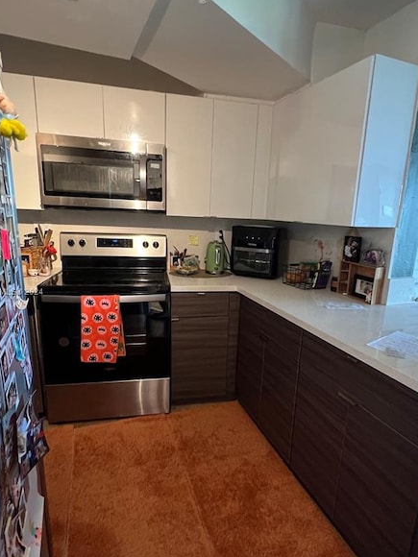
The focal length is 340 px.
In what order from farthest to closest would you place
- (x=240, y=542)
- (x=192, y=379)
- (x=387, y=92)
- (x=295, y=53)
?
(x=192, y=379)
(x=295, y=53)
(x=387, y=92)
(x=240, y=542)

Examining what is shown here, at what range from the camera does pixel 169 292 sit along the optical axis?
87.0 inches

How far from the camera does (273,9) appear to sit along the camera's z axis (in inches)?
71.0

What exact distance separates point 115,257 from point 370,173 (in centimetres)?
178

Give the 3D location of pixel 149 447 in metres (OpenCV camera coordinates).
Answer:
(-0.35, 1.01, 2.03)

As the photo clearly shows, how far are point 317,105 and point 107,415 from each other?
234 centimetres

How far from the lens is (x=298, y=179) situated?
7.32 ft

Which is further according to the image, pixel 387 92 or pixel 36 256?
pixel 36 256

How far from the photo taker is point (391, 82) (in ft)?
5.54

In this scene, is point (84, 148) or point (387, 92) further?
point (84, 148)

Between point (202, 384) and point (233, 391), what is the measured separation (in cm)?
25

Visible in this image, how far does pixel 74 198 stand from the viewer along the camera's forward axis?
2.33 metres

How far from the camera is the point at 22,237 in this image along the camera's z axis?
2562 mm

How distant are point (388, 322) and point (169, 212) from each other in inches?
64.1

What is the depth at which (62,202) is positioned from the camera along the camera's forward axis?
232 centimetres

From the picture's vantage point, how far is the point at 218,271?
2686 mm

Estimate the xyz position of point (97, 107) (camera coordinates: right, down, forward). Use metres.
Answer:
(-0.72, -1.11, 2.33)

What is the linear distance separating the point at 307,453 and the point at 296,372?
40 cm

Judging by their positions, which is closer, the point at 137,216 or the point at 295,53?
the point at 295,53

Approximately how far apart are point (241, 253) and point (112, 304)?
109cm

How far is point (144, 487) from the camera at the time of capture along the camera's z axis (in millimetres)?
1733

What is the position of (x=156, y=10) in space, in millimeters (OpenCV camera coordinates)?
(-244, -1265, 1689)

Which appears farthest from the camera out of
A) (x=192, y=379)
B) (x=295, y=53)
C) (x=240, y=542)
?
(x=192, y=379)
